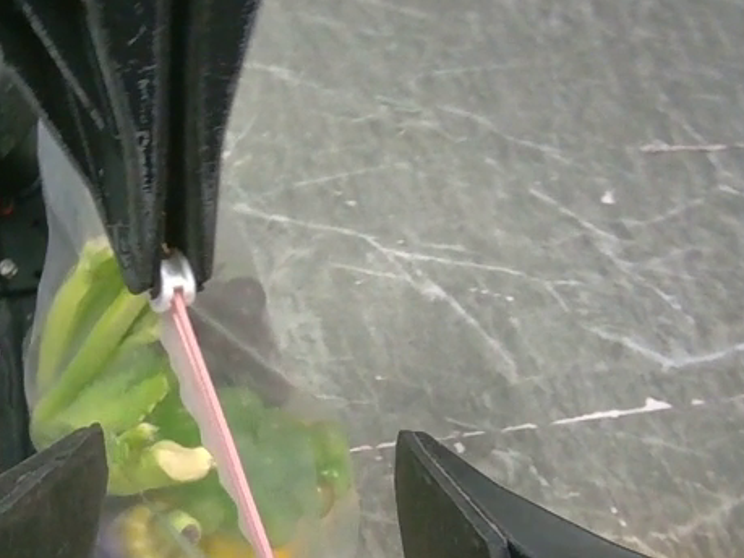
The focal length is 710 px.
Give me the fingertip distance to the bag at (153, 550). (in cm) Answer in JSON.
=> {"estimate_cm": 10.6}
